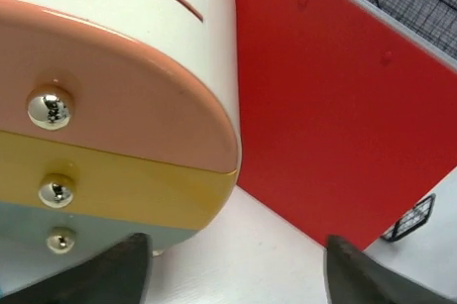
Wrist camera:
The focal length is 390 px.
If an ultrasonic sensor beside the lens pinged both, which echo would return first: the shiny metal ball knob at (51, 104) or the red folder?
The shiny metal ball knob.
If a sonar at the camera pinged, whose echo would come back last, the red folder or the shiny metal ball knob?
The red folder.
Which way should a virtual pan shift the view, left or right, so that the red folder drifts toward the edge?
Left.
Reading the photo left to right like a line of English text, do you come to the red folder after or before the photo's centre?
After.
